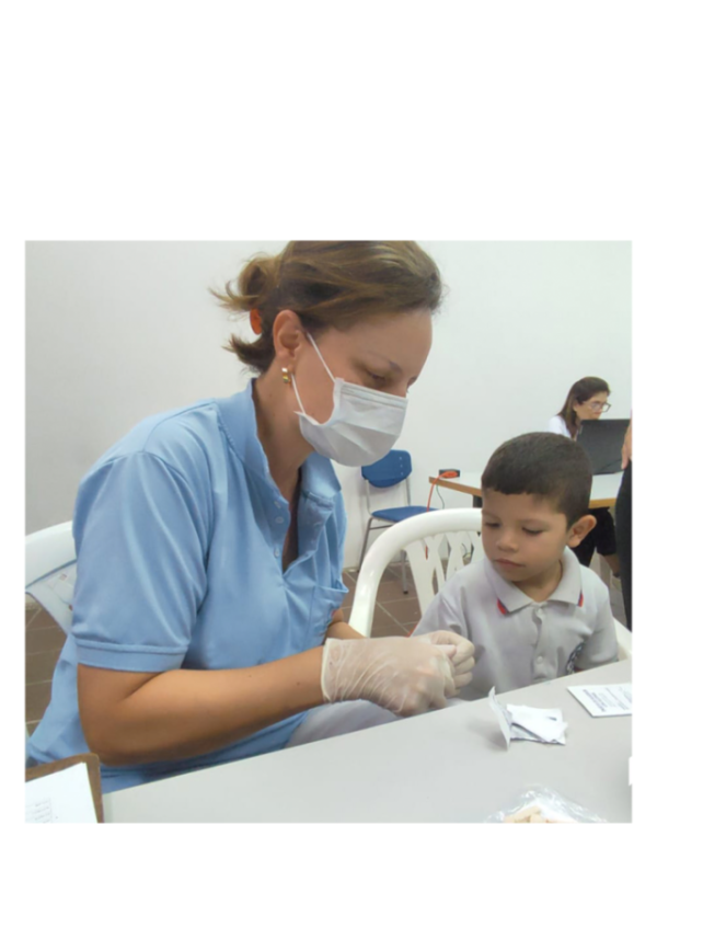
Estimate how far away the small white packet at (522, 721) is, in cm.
60.6
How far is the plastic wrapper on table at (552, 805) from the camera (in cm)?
50.7
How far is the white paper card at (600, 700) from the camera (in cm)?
66.0
